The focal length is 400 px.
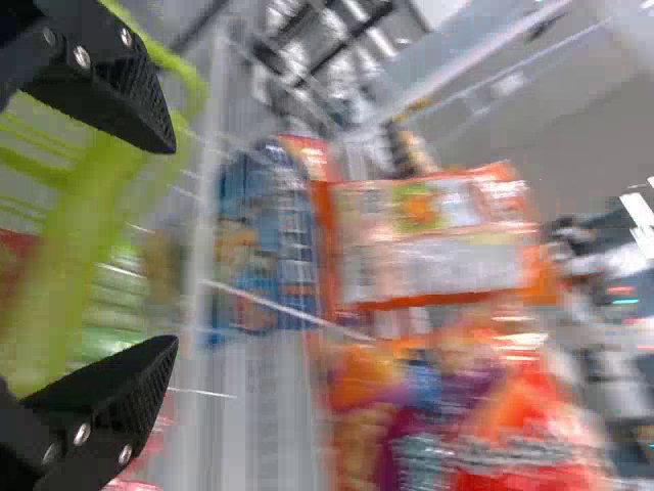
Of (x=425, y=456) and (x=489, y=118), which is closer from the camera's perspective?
(x=425, y=456)

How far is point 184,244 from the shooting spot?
20.63 inches

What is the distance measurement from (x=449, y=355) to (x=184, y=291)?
33.0cm

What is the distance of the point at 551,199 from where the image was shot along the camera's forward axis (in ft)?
7.142

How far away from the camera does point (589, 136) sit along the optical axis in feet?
6.009

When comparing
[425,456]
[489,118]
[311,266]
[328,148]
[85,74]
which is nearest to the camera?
[85,74]

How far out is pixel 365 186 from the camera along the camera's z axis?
41.8 cm

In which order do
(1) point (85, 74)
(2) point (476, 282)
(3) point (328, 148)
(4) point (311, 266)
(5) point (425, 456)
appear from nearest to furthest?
(1) point (85, 74)
(5) point (425, 456)
(2) point (476, 282)
(4) point (311, 266)
(3) point (328, 148)

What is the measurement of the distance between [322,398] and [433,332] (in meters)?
0.111

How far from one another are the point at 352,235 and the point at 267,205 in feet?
0.508

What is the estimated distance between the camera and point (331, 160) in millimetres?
588

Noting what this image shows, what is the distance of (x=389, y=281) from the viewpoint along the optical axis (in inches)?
15.14

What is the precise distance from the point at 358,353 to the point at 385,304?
7.0cm

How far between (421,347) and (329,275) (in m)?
0.118

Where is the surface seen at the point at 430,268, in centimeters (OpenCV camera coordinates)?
(9.5, 2.4, 38.6)

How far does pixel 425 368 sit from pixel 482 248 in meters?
0.135

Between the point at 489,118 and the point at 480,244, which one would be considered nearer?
the point at 480,244

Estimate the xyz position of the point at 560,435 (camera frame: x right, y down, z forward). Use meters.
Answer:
(0.166, 0.140, 0.289)

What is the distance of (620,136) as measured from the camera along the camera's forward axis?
182.5 centimetres

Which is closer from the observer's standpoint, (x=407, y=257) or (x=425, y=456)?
(x=425, y=456)

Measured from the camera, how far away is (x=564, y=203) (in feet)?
7.207

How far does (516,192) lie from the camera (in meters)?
0.417

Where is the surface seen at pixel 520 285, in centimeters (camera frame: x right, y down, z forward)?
(17.4, 3.9, 36.9)
